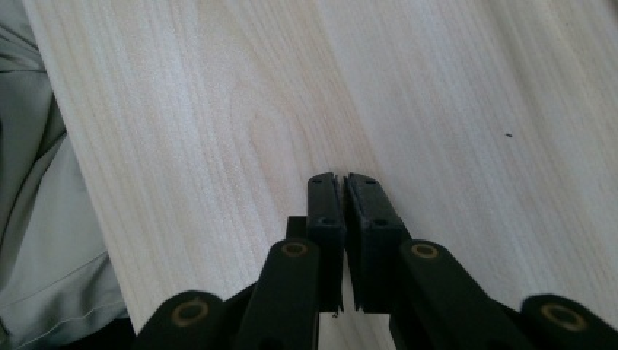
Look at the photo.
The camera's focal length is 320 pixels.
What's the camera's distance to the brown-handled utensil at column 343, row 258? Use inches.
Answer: can't see any brown-handled utensil
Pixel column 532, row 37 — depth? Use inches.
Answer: approximately 4.3 inches
